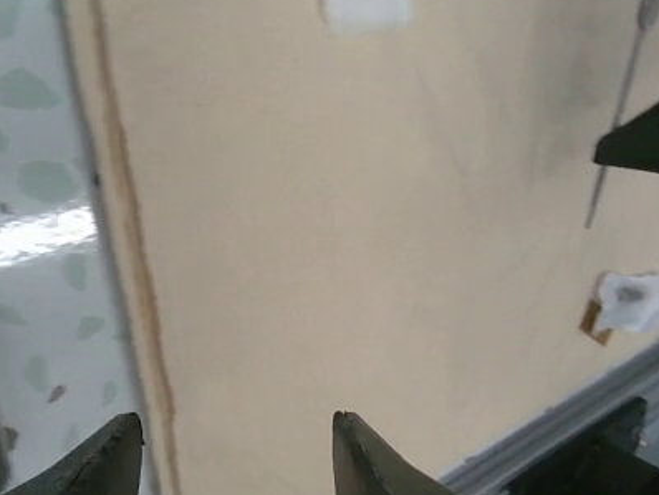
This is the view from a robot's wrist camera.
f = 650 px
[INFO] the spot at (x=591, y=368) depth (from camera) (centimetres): 55.8
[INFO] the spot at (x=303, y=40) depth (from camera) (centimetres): 28.3
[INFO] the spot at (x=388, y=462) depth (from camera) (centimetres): 10.7
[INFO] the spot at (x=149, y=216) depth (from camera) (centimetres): 25.6
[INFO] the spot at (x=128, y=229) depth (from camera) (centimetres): 25.1
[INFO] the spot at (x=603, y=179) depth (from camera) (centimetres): 47.8
